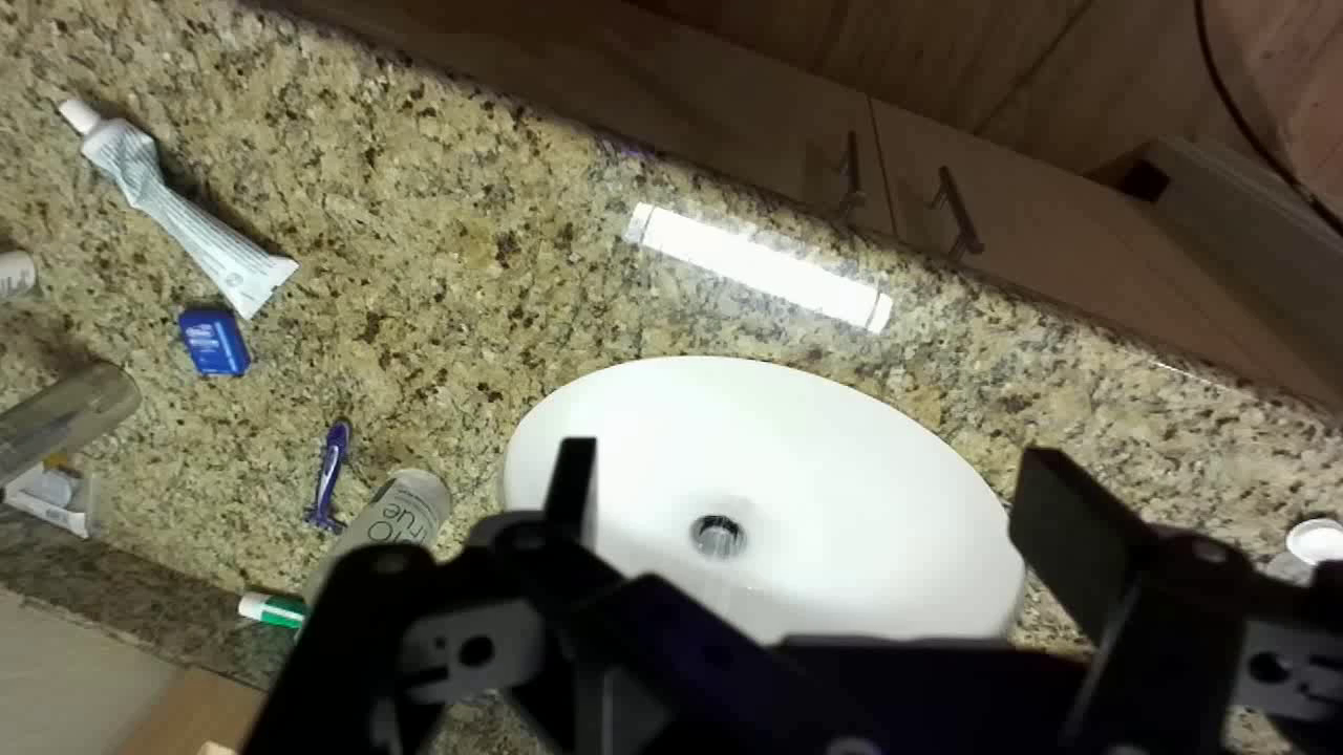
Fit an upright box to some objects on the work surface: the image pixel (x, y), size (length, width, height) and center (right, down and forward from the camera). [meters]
toothpaste tube: [247, 275]; [0.171, 0.048, 0.029]; [-0.339, -0.122, 0.531] m
blue dental floss box: [213, 340]; [0.054, 0.037, 0.018]; [-0.347, -0.028, 0.592] m

